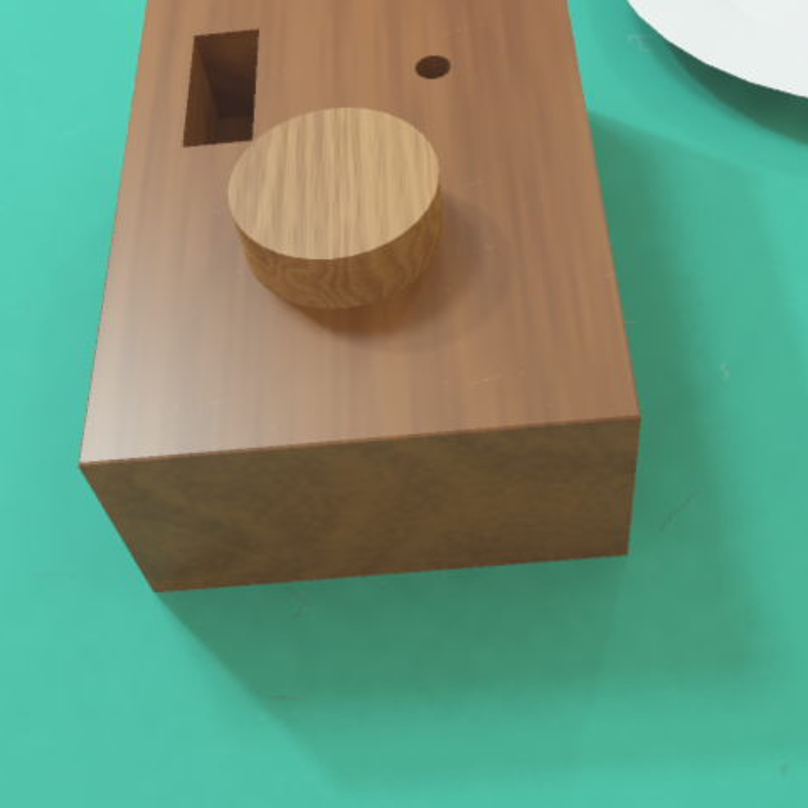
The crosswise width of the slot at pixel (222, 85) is 2 cm.
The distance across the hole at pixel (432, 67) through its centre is 1 cm.
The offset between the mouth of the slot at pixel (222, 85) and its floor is 3 cm.
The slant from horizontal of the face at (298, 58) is 0°.
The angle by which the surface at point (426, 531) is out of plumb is 0°.
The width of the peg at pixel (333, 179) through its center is 5 cm.
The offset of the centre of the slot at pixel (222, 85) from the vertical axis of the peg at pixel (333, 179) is 6 cm.
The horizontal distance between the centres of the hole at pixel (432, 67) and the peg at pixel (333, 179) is 6 cm.
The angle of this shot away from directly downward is 36°.
